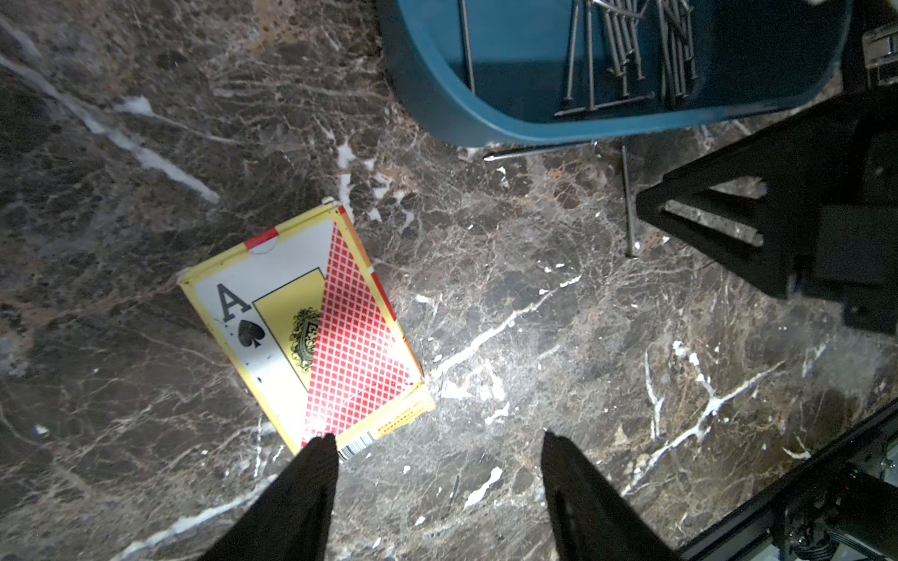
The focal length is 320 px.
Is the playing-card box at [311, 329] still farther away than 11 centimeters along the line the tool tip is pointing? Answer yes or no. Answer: No.
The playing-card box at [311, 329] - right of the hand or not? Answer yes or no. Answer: No.
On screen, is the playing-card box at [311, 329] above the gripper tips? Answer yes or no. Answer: Yes.
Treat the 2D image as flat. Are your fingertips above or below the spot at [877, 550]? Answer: Above.
